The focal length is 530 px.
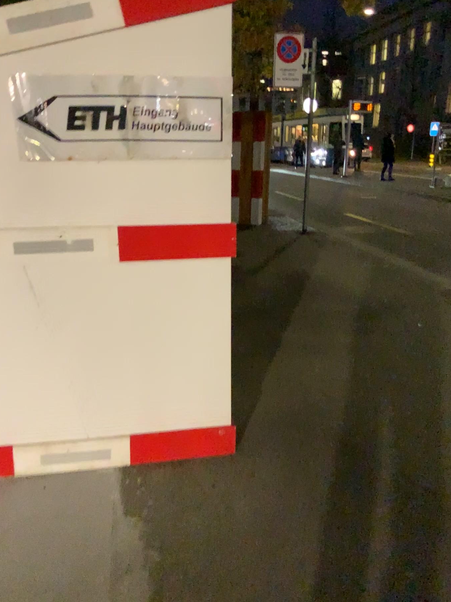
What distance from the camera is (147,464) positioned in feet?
7.94

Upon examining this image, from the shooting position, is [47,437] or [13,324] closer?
[13,324]

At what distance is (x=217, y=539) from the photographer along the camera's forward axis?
1.97m

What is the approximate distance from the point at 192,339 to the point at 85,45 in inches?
48.8

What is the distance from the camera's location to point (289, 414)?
2.91 m

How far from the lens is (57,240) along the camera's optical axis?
2101 millimetres

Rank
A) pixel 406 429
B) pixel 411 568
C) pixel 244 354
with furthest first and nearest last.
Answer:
1. pixel 244 354
2. pixel 406 429
3. pixel 411 568

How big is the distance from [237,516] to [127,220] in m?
1.27

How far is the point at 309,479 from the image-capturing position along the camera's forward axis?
7.70 ft

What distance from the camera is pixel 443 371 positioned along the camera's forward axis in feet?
11.5

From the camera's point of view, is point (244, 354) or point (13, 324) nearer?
point (13, 324)

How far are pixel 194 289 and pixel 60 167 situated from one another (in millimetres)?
729

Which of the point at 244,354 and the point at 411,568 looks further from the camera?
the point at 244,354

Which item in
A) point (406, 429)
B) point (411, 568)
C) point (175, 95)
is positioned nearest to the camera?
point (411, 568)

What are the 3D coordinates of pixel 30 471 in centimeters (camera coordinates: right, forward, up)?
(-86, 234, -75)

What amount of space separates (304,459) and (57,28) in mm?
2072

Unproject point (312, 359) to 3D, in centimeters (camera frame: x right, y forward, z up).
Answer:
(60, 365, -41)

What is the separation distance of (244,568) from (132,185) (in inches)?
58.6

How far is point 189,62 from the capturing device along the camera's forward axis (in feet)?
6.65

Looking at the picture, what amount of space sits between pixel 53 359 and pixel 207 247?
808 millimetres

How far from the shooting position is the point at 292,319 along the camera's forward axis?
4.39 meters

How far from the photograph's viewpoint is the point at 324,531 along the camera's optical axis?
6.65 feet

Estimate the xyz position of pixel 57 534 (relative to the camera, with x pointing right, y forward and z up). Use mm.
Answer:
(-630, 1989, -876)
